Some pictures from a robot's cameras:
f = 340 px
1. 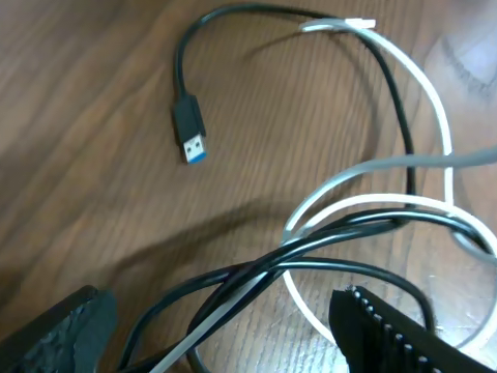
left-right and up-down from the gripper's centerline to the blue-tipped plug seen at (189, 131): Left: 1.9cm / up: 1.6cm
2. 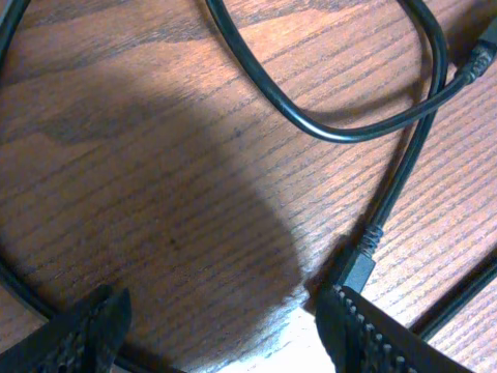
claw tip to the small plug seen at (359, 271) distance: 4.5cm
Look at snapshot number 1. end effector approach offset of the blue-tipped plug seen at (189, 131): 11.4cm
